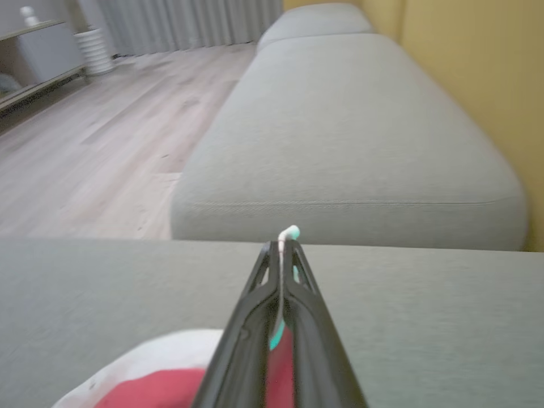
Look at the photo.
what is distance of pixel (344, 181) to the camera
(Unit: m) 0.403 metres
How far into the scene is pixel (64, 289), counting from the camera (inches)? 10.6 inches
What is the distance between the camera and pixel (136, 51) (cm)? 332.0 centimetres
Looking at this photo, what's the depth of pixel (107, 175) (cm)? 122.7 centimetres
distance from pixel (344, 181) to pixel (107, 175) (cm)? 116.0 centimetres
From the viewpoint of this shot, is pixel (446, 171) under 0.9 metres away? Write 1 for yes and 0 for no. 1
